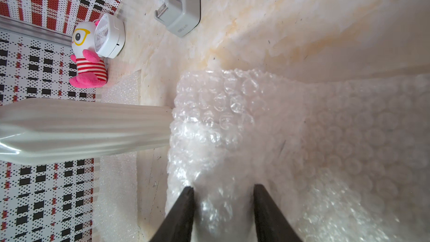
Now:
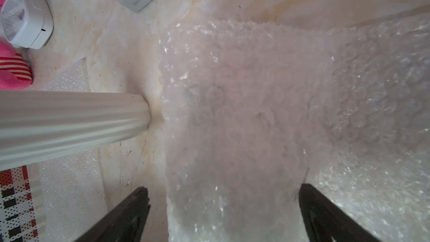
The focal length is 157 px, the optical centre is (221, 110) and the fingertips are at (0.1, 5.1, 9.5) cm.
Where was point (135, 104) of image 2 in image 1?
[167, 118]
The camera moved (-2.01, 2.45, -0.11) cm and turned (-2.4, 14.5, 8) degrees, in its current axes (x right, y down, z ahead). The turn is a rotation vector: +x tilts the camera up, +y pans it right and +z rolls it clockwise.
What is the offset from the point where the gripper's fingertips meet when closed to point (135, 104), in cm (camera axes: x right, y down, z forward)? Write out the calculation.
Match in image 1: (167, 118)
Lens distortion: small
Without the rotation = (167, 118) rotated by (2.4, -14.5, -8) degrees = (119, 123)
Shift in y = 123 − 104 = 19 px
Pixels from centre = 123 − 110 = 13 px
Depth = (focal length × move down − pixels from centre × move ahead) ÷ shift = (157 × 2.45 − 13 × (-0.11)) ÷ 19 = (384.65 − (-1.43)) ÷ 19 = 386.08 ÷ 19 = 20.3 cm
Right of the camera = (x − centre x) × depth ÷ focal length = (135 − 221) × 20.3 ÷ 157 = -11.1 cm
Down from the camera = (y − centre y) × depth ÷ focal length = (104 − 110) × 20.3 ÷ 157 = -0.8 cm
Offset = (right, down, depth) − fingertips = (-11.1, -0.8, 20.3) − (0.1, 5.1, 9.5) = (-11.2, -5.9, 10.8) cm
Would closing now pinch that exact spot? no
